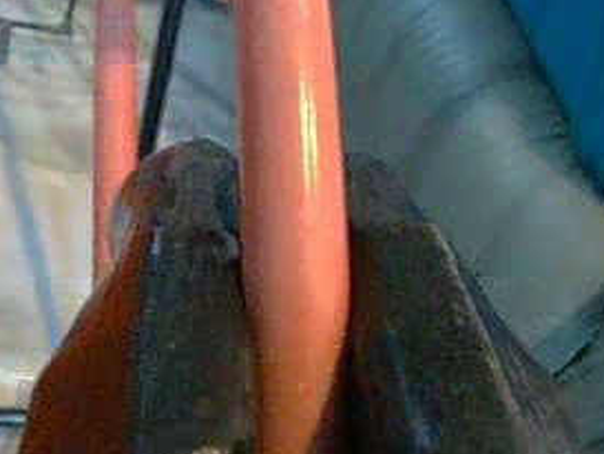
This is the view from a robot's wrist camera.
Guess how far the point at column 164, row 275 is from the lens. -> 6.6 cm.
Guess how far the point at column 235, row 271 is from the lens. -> 7.0 cm.
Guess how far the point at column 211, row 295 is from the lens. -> 6.6 cm.
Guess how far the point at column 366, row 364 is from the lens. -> 6.4 cm.
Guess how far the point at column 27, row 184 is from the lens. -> 104.2 cm.
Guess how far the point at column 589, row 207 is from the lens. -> 66.6 cm.
